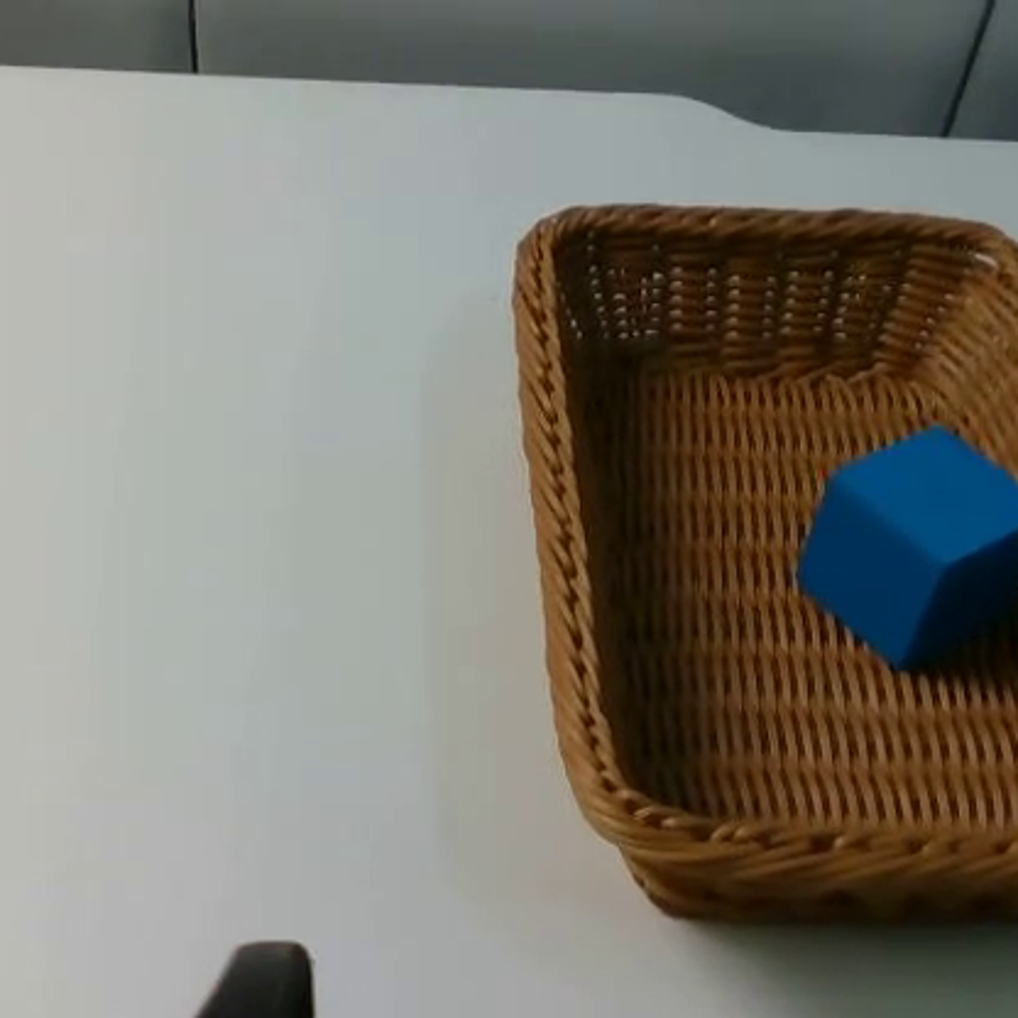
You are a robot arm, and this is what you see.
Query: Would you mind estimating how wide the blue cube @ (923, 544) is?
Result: approx. 0.078 m
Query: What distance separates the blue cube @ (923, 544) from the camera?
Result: approx. 0.472 m
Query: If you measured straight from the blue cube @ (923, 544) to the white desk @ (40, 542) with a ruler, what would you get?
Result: approx. 0.303 m
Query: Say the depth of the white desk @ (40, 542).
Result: approx. 0.546 m
